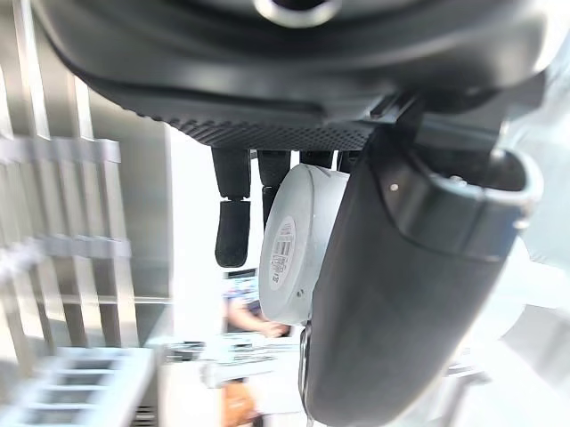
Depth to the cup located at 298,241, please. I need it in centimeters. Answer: The camera is 9.8 cm from the cup located at 298,241.
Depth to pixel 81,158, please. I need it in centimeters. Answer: Pixel 81,158 sits about 22.1 cm away.
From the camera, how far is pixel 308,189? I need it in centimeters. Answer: The camera is 10.0 cm from pixel 308,189.
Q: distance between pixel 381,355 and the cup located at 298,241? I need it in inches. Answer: Roughly 1.9 in in a straight line.
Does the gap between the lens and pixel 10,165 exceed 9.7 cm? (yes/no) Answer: yes
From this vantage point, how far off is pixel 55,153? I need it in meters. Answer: Somewhere near 0.214 m.
